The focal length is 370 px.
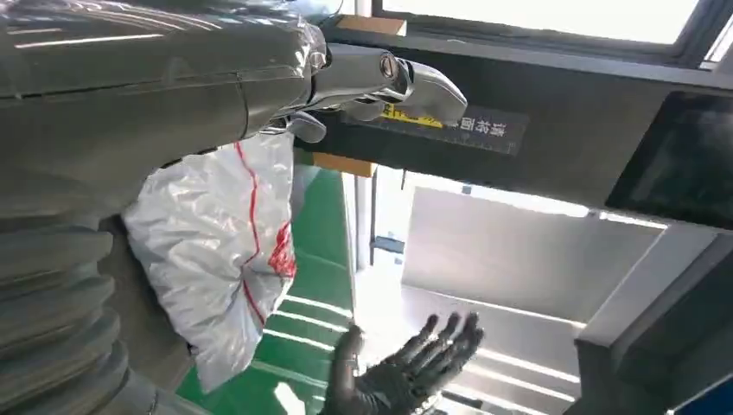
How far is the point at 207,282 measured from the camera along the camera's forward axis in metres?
0.323

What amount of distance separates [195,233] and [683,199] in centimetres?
45.0

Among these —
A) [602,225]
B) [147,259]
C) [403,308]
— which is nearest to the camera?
[147,259]

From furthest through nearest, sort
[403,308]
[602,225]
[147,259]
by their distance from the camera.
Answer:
[403,308] > [602,225] > [147,259]

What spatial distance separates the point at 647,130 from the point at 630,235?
2548 millimetres

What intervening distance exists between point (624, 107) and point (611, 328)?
3174 mm

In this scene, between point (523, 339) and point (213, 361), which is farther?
point (523, 339)

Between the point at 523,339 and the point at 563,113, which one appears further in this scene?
the point at 523,339

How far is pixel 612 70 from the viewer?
31.6cm

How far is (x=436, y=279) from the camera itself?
3.301 m

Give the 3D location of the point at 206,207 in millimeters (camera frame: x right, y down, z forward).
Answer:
(-124, -2, 274)

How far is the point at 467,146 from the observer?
400 millimetres

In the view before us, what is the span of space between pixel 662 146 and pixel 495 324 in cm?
314.9

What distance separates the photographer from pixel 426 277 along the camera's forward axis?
3333 mm

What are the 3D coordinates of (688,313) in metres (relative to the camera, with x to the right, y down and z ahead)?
(2.066, 0.681, 2.394)

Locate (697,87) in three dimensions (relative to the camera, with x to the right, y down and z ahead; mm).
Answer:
(267, -100, 301)

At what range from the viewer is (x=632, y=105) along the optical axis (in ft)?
1.063

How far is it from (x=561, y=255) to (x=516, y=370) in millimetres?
1103

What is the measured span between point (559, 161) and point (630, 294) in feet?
9.396

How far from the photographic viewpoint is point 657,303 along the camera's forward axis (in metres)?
2.542

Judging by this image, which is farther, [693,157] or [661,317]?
[661,317]

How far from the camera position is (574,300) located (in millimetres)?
2884

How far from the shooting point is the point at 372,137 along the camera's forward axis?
0.428 meters
